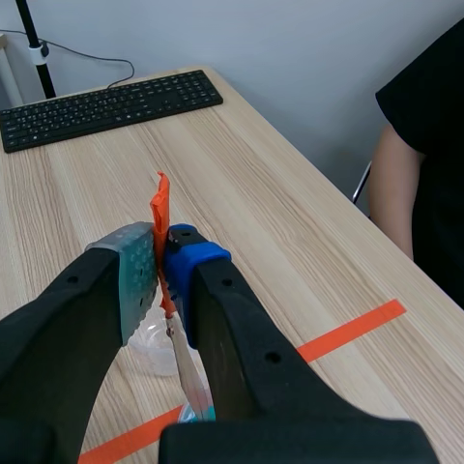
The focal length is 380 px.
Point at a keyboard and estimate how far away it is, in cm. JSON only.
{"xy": [110, 107], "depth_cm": 73.6}
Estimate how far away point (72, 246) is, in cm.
53.8
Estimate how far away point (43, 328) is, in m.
0.071
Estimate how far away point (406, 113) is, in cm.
62.5
